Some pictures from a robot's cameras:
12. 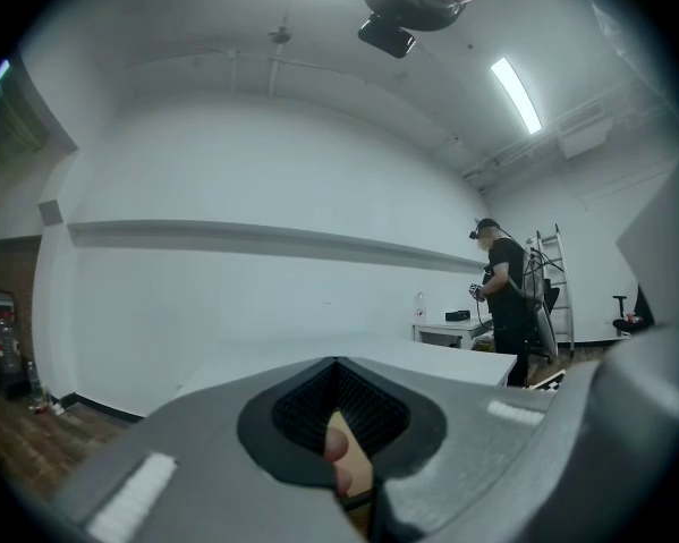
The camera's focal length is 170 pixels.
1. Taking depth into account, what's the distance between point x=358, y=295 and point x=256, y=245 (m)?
0.83 meters
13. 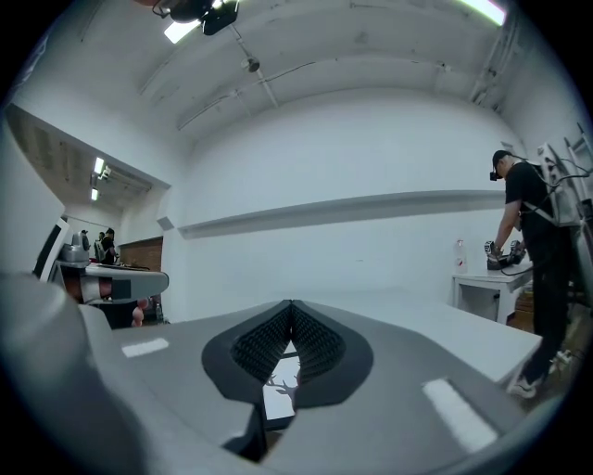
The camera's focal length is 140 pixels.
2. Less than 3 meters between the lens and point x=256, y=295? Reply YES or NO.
YES
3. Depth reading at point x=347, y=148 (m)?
1.08 meters
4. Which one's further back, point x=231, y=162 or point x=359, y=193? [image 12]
point x=359, y=193
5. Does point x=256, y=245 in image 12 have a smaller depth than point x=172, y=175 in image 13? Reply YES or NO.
YES
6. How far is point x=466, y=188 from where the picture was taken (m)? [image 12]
2.15 meters
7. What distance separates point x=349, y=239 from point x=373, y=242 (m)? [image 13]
0.19 meters
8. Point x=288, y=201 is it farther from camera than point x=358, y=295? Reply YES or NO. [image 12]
NO
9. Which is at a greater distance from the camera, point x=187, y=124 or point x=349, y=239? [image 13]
point x=187, y=124
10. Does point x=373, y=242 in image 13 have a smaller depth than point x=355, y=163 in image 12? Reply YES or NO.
YES
